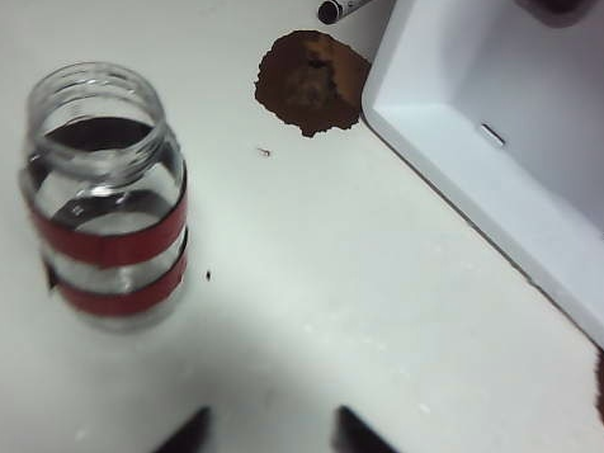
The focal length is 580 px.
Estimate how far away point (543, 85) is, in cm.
32.6
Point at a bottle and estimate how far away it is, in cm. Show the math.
Position in the image: (103, 177)
Opposite edges: (31, 217), (186, 171)
Size in the image = √((186 - 31)² + (217 - 171)²) = 162 px
Physical size ≈ 5.9 cm
Depth = focal length × physical size / size in the image = 580 × 5.9 / 162 = 21.1 cm
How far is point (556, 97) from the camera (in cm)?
32.3
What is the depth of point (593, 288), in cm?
32.7
